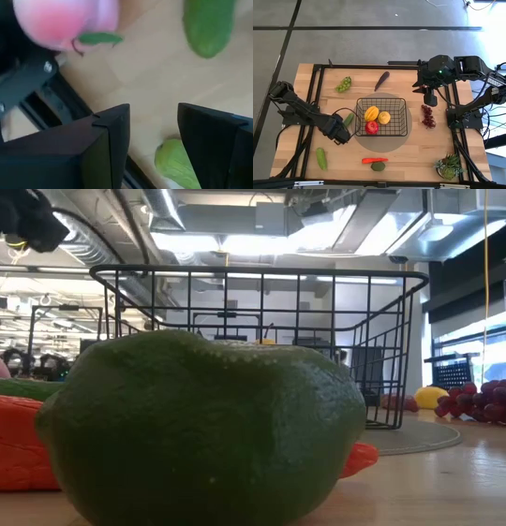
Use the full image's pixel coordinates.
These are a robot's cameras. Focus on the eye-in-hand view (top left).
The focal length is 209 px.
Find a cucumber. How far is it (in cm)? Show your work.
Position in the image: (212, 5)
Edge pixels: (183, 8), (233, 10)
Size in pixels = sqrt((233 - 183)^2 + (10 - 8)^2) = 50 px
True size ≈ 3.9 cm
Distance = focal length * true size / size in pixels = 209 * 3.9 / 50 = 16.3 cm
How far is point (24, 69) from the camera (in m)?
0.225
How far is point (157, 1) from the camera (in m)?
0.185
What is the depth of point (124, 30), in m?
0.208
